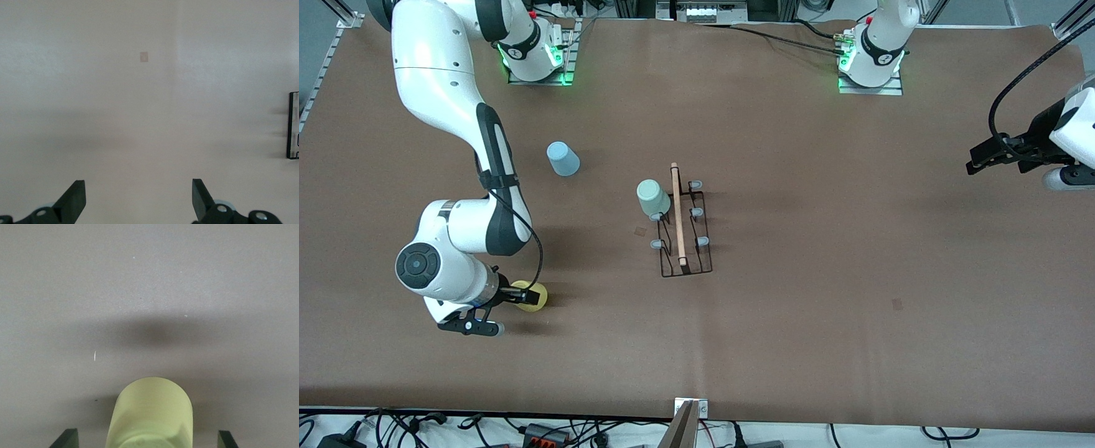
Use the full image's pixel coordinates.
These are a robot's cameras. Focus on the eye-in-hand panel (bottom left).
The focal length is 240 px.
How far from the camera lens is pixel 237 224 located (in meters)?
0.21

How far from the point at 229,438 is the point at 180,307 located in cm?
12.5

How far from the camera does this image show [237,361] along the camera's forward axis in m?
0.22

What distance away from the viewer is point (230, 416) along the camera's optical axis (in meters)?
0.22

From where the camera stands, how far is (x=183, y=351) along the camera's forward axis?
0.22m

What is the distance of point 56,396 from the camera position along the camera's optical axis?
23.2 centimetres

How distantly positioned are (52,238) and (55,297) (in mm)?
52

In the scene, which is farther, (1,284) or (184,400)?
(1,284)

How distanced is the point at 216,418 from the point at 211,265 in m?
0.14

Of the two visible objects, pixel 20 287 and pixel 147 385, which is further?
pixel 20 287

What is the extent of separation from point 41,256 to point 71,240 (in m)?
0.03

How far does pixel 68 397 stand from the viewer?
0.760 feet

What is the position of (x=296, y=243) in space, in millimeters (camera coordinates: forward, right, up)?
(209, 134, 84)

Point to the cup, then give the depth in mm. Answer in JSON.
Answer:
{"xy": [149, 434], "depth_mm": 141}

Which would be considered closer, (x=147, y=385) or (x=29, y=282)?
(x=147, y=385)

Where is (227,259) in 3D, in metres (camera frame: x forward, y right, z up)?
(0.214, 0.071, 0.070)

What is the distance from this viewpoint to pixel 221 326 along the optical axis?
21.8 centimetres

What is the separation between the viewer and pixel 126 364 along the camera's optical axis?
226mm
